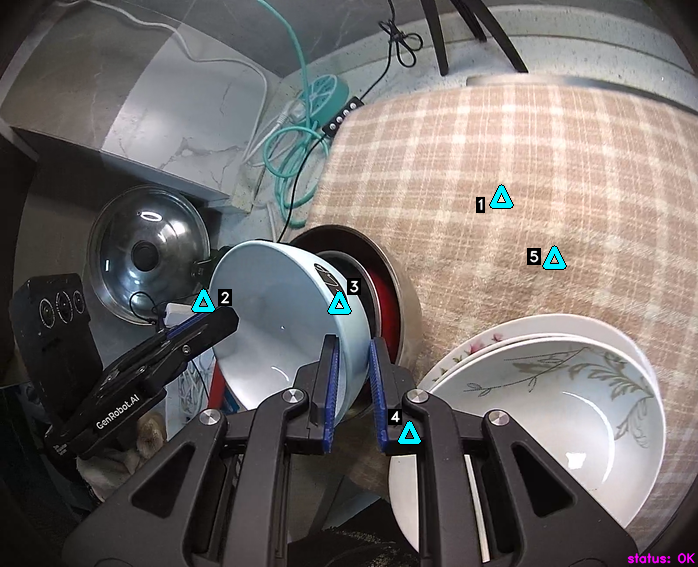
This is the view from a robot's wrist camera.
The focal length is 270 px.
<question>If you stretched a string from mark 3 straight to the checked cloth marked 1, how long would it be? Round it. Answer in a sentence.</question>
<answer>Measured in 3D, the distance from mark 3 to the checked cloth marked 1 is 16 centimetres.</answer>
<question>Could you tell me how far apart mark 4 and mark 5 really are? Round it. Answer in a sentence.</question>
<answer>Measured point to point, mark 4 and mark 5 are 16 centimetres apart.</answer>
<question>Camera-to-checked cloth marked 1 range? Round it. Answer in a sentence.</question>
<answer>From the lens, the checked cloth marked 1 is about 18 centimetres away.</answer>
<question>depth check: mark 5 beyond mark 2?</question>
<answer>No.</answer>
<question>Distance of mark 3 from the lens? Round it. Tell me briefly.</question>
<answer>The camera sees mark 3 at a depth of 11 centimetres.</answer>
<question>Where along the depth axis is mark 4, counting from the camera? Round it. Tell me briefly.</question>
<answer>The distance from the camera to mark 4 is 7 centimetres.</answer>
